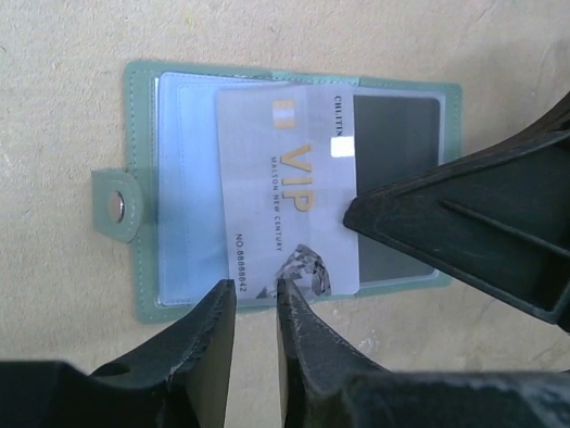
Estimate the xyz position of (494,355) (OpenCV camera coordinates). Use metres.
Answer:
(0.125, 0.084, 0.250)

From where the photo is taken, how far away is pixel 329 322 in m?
0.207

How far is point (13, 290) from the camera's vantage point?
0.512 ft

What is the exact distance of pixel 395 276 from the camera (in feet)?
0.709

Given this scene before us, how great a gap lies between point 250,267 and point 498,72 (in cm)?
16.8

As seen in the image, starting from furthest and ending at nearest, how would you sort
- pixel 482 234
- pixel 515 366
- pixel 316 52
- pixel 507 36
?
pixel 515 366 > pixel 507 36 > pixel 316 52 > pixel 482 234

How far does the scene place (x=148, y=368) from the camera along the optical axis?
7.1 centimetres

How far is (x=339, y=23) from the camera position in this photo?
190 millimetres

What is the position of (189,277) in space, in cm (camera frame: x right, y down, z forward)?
(-4.0, 2.7, 17.7)

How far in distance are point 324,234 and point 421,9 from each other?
0.393ft

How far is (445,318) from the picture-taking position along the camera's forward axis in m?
0.233

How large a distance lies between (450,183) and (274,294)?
8.4cm

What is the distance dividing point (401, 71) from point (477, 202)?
0.274ft

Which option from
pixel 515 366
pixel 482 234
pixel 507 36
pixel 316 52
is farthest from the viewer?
pixel 515 366

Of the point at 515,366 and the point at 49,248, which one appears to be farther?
the point at 515,366

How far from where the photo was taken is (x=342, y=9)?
0.189m

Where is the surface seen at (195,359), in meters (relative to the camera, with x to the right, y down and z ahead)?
(-0.017, 0.027, 0.078)

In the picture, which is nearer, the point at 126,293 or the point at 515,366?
the point at 126,293

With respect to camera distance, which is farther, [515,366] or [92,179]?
[515,366]

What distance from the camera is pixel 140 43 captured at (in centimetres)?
16.2

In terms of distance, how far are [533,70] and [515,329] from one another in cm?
15.1

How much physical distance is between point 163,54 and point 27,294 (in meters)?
0.106

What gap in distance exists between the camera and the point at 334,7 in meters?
0.188
